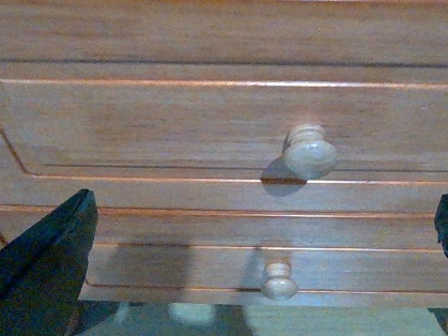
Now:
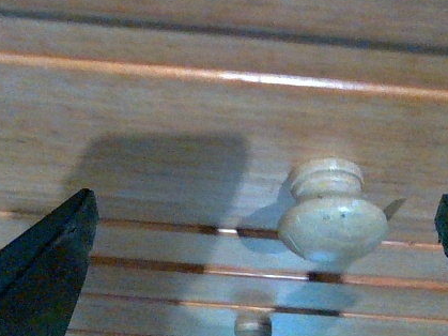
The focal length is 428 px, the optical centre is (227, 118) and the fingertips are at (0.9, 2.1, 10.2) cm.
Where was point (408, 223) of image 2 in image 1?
[361, 164]
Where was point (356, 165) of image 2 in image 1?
[321, 126]
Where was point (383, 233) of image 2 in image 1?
[335, 157]
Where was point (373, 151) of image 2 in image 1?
[329, 118]
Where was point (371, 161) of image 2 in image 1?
[329, 124]
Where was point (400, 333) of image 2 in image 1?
[385, 266]
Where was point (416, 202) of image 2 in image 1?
[360, 148]
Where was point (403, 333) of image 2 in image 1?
[388, 265]
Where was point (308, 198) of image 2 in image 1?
[294, 142]
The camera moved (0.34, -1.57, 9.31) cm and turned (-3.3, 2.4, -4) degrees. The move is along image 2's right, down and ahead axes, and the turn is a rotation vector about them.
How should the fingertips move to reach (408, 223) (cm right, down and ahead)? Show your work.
In image 1: (361, 164)
Lens distortion: small
With the camera's turn undone = (361, 164) rotated by (3.3, -2.4, 4) degrees = (338, 147)
Shift in y = 147 − 223 = -76 px
Pixels from centre = 147 − 118 = 29 px
Depth = (focal length × move down − pixels from centre × move ahead) / shift = (428 × (-1.57) − 29 × 9.31) / (-76) = (-671.96 − 269.99) / (-76) = -941.95 / (-76) = 12.4 cm
Right of the camera = (x − centre x) × depth / focal length = (408 − 227) × 12.4 / 428 = 5.2 cm
Down from the camera = (y − centre y) × depth / focal length = (223 − 118) × 12.4 / 428 = 3.0 cm
Offset = (right, down, depth) − fingertips = (5.2, 3.0, 12.4) − (0.9, 2.1, 10.2) = (4.3, 0.9, 2.2) cm
Would the fingertips close on that exact spot? maybe
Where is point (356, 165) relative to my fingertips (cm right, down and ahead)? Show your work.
In image 1: (321, 126)
Lens distortion: small
With the camera's turn undone = (321, 126) rotated by (3.3, -2.4, 4) degrees = (302, 107)
Shift in y = 107 − 165 = -58 px
Pixels from centre = 107 − 118 = -11 px
Depth = (focal length × move down − pixels from centre × move ahead) / shift = (428 × (-1.57) − (-11) × 9.31) / (-58) = (-671.96 − (-102.41)) / (-58) = -569.55 / (-58) = 9.8 cm
Right of the camera = (x − centre x) × depth / focal length = (356 − 227) × 9.8 / 428 = 3.0 cm
Down from the camera = (y − centre y) × depth / focal length = (165 − 118) × 9.8 / 428 = 1.1 cm
Offset = (right, down, depth) − fingertips = (3.0, 1.1, 9.8) − (0.9, 2.1, 10.2) = (2.1, -1.0, -0.4) cm
Would the fingertips close on that exact spot? maybe
